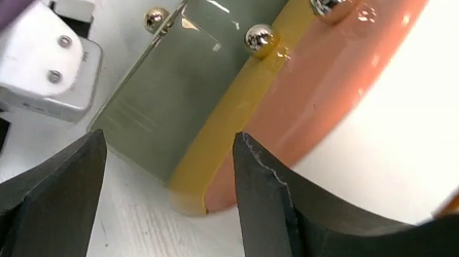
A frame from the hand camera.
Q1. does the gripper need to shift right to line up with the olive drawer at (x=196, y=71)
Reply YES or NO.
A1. YES

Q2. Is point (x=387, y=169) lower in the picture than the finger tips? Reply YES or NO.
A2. YES.

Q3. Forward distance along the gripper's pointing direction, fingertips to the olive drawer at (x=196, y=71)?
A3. 11.9 cm from the fingertips.

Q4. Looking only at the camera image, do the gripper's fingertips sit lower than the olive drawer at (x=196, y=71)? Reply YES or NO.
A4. YES.

